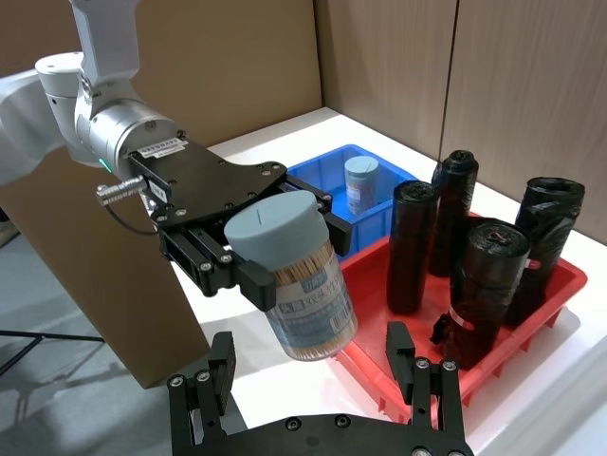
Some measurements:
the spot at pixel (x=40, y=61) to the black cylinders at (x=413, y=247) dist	14.3 in
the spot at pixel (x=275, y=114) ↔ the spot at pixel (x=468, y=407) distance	29.3 in
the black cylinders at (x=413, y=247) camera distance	14.4 in
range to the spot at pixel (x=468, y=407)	13.8 in
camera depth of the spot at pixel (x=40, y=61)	11.8 in
